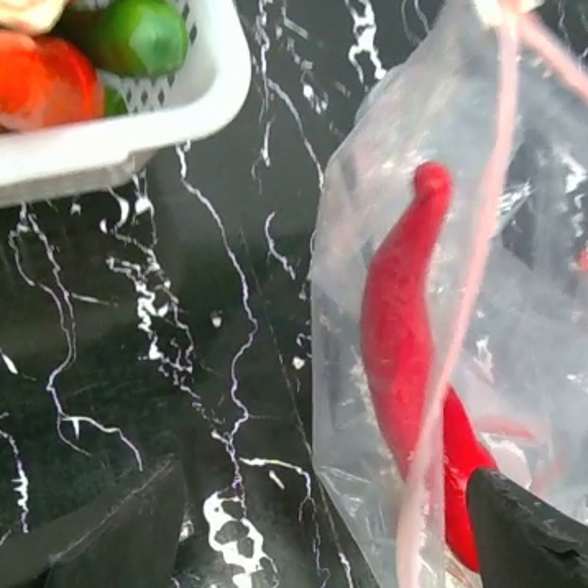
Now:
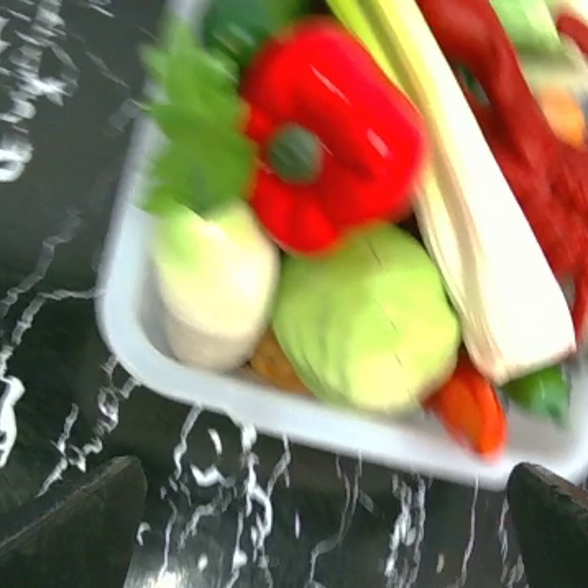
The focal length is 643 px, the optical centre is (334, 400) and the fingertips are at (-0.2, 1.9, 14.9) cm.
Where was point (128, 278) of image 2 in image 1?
out of view
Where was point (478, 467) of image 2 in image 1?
[95, 149]
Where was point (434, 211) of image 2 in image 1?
out of view
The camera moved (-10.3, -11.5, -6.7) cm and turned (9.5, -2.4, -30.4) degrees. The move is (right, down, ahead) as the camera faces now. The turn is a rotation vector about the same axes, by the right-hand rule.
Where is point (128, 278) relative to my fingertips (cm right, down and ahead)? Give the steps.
In image 1: out of view, so can't triangulate
Depth ≈ 25.7 cm
Right of the camera = (x − centre x) × depth / focal length = (128 − 334) × 25.7 / 643 = -8.2 cm
Down from the camera = (y − centre y) × depth / focal length = (278 − 400) × 25.7 / 643 = -4.9 cm
From the fingertips = (right, down, depth) − fingertips = (-8.2, -4.9, 25.7) − (-0.2, 1.9, 14.9) = (-8.0, -6.8, 10.8) cm
Between the fingers? no
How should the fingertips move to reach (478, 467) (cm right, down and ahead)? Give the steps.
In image 1: (95, 149)
Lens distortion: small
With the camera's turn undone = (95, 149) rotated by (-9.5, 2.4, 30.4) degrees = (259, 191)
Parallax in y = 191 − 467 = -276 px
Pixels from centre = 191 − 400 = -209 px
Depth = (focal length × move down − pixels from centre × move ahead) / parallax = (643 × (-11.5) − (-209) × (-6.7)) / (-276) = (-7394.5 − 1400.3) / (-276) = -8794.8 / (-276) = 31.9 cm
Right of the camera = (x − centre x) × depth / focal length = (478 − 334) × 31.9 / 643 = 7.1 cm
Down from the camera = (y − centre y) × depth / focal length = (467 − 400) × 31.9 / 643 = 3.3 cm
From the fingertips = (right, down, depth) − fingertips = (7.1, 3.3, 31.9) − (-0.2, 1.9, 14.9) = (7.3, 1.4, 17.0) cm
Between the fingers? no
